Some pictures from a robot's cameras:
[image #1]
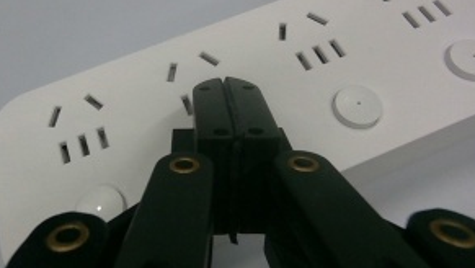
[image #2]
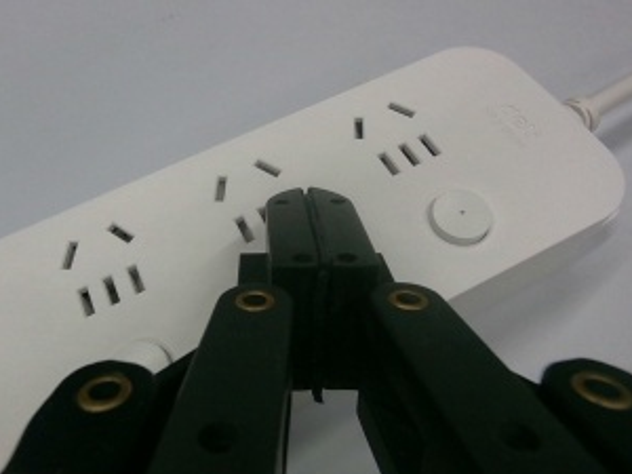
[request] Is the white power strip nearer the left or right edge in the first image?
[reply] right
